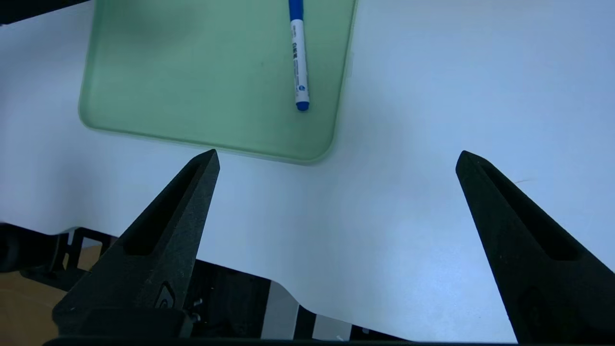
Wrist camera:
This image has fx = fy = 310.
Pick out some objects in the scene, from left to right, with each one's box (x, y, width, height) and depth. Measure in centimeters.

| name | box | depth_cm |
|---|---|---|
| green tray | [79, 0, 276, 162] | 40.6 |
| blue and white marker | [289, 0, 20, 111] | 36.1 |

